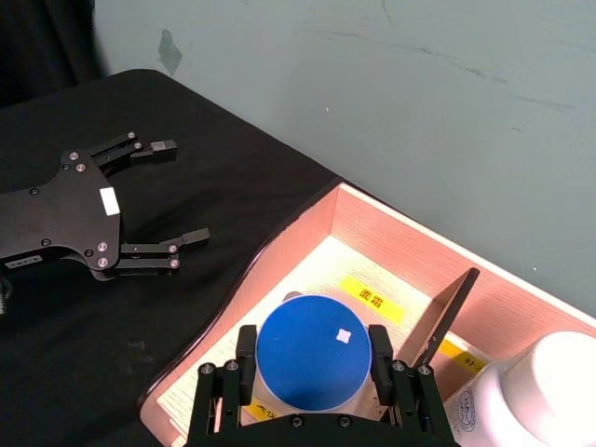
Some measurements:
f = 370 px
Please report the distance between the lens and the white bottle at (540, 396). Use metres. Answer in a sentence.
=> Along the camera's viewing axis, the white bottle at (540, 396) is 0.122 metres out.
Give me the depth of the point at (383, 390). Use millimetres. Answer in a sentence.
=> In this image, the depth of the point at (383, 390) is roughly 133 millimetres.
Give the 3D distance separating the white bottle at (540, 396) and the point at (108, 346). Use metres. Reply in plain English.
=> Straight-line distance, the white bottle at (540, 396) to the point at (108, 346): 0.310 metres.
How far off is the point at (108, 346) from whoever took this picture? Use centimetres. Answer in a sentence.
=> The point at (108, 346) appears at a camera distance of 31.0 centimetres.
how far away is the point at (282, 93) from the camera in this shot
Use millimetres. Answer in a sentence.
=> The z-distance from the camera to the point at (282, 93) is 494 millimetres.
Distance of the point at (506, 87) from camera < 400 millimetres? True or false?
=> true
